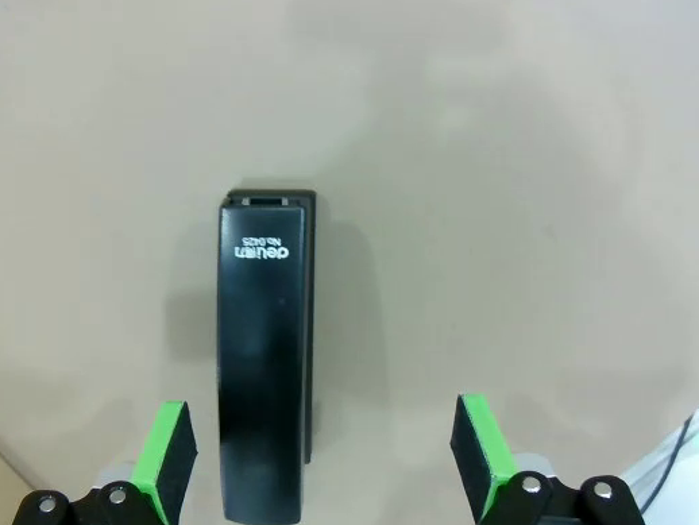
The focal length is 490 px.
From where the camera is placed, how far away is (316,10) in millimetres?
164

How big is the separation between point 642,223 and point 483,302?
84 millimetres

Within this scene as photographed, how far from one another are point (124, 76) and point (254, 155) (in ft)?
0.20

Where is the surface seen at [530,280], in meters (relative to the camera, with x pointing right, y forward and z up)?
(0.076, 0.195, -0.007)

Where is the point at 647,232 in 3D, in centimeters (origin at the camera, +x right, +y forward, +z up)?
(13.5, 19.4, 1.4)

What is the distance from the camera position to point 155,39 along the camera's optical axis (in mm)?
162

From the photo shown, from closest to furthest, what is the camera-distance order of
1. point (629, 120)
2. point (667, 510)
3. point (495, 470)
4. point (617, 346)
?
point (495, 470)
point (629, 120)
point (617, 346)
point (667, 510)

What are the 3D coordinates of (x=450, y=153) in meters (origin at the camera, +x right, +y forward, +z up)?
(0.038, 0.180, 0.041)

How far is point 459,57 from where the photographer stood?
0.563 ft

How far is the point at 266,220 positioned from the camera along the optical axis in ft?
0.48

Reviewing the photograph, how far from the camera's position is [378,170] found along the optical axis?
0.592 feet

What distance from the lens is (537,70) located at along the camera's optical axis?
174 mm

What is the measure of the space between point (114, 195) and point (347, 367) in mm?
118

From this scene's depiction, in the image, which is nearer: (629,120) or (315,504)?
(629,120)

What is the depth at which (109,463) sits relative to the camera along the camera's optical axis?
0.21 m

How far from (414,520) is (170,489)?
160mm

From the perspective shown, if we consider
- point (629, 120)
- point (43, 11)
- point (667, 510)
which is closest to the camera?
point (43, 11)

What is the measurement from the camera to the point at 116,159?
0.17m

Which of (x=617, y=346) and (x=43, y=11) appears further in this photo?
(x=617, y=346)

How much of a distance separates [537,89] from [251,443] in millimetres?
168

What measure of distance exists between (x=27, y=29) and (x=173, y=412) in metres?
0.17

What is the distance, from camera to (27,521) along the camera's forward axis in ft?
0.25

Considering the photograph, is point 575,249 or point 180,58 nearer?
point 180,58
